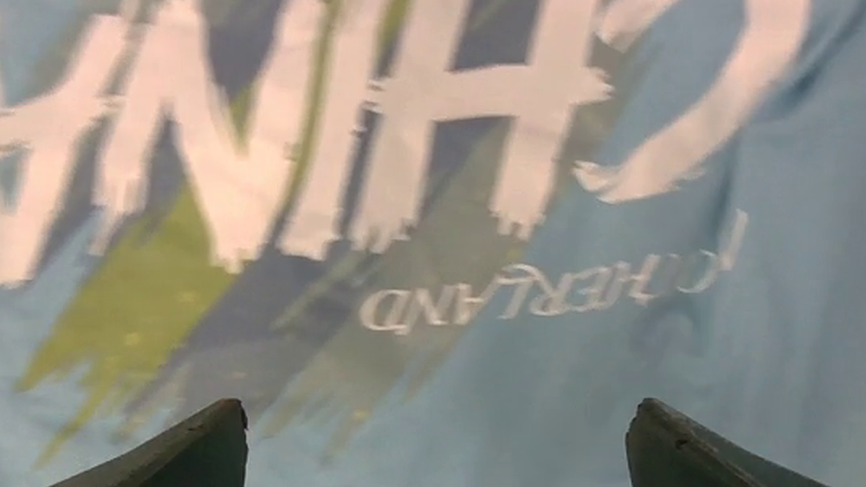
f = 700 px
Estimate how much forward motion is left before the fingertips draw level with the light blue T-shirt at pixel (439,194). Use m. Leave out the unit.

0.113

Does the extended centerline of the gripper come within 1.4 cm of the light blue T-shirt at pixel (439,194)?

No.

